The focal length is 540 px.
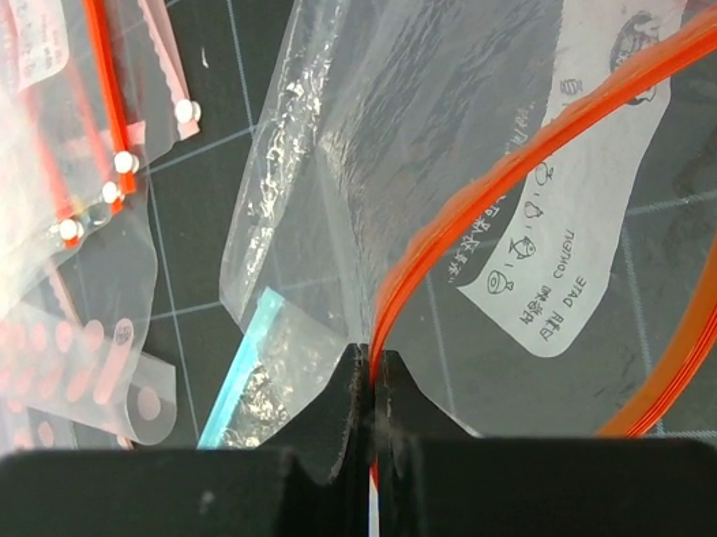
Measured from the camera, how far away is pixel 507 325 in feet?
0.911

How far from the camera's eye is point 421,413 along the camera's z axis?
0.306ft

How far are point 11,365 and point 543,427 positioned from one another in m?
0.471

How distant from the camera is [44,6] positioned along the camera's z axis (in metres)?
0.446

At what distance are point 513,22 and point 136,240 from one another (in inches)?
12.01

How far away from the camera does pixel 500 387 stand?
0.922 ft

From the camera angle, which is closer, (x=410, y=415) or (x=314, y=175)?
(x=410, y=415)

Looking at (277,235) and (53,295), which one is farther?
(53,295)

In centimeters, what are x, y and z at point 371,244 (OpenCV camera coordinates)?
(0.8, -1.3, 30.8)

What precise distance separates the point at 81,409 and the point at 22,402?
0.324 ft

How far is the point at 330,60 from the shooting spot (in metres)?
0.321

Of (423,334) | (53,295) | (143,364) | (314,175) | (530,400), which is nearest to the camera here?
(530,400)

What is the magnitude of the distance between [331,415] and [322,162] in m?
0.247

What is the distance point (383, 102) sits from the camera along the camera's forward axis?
30.3 cm

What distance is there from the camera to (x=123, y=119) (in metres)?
0.414

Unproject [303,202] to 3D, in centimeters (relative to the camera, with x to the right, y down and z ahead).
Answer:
(-3.3, -4.0, 33.0)

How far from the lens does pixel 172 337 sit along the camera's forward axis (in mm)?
406
